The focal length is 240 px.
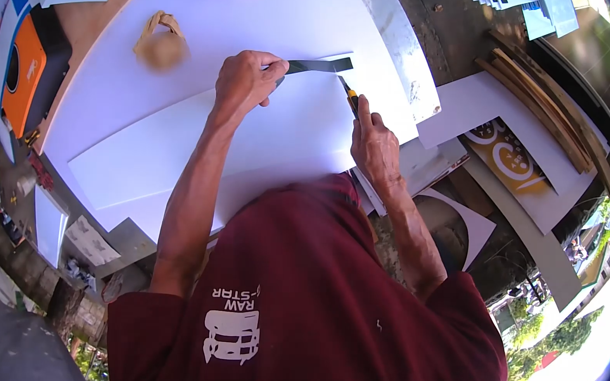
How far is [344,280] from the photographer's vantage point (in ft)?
0.767

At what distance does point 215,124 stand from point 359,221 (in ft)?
0.938

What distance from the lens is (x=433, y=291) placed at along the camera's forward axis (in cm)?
31.8

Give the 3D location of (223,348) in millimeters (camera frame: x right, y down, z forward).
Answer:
(-72, 147, 175)

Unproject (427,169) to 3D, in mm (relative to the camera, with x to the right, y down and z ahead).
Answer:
(639, -104, 1117)

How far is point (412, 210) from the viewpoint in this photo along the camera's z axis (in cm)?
37.4

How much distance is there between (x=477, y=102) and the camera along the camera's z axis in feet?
3.219

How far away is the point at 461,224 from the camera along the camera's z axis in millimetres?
901

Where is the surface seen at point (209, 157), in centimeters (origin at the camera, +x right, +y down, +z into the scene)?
(-11.8, -4.1, 27.6)

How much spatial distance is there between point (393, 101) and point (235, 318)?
467 mm

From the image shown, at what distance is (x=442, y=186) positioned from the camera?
3.475ft

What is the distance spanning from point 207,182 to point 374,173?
0.254 metres

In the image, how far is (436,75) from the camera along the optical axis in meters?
1.051

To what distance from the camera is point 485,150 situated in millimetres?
945

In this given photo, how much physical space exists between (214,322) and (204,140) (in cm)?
21.0

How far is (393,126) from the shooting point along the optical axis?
1.553 ft

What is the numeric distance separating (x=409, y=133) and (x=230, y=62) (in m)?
0.394

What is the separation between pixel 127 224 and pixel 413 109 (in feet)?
2.911

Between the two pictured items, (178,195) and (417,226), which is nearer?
(178,195)
